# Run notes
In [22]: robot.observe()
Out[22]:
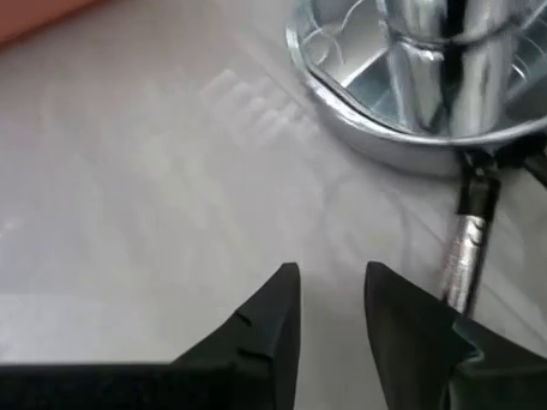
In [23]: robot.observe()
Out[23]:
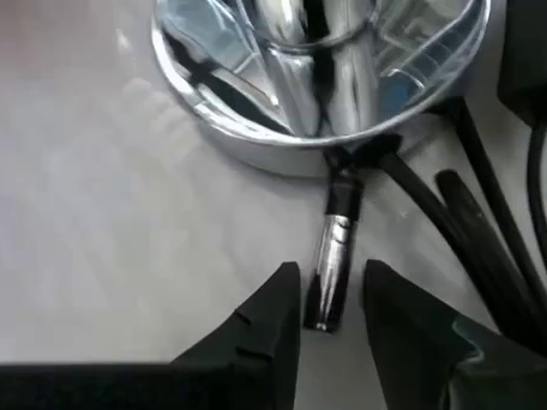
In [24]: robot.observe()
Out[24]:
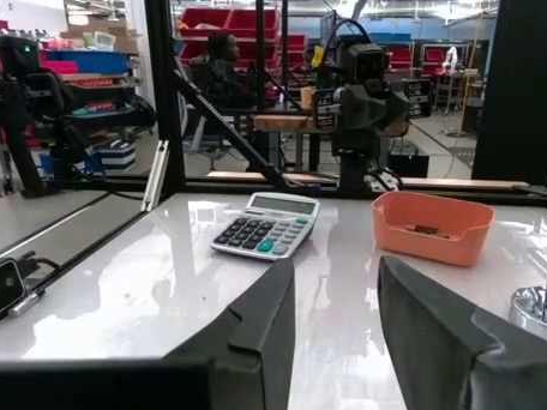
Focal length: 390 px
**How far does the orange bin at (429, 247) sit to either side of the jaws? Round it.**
right 6in

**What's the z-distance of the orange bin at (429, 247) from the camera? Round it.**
roughly 20in

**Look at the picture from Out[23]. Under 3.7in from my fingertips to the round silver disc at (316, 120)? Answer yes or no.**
yes

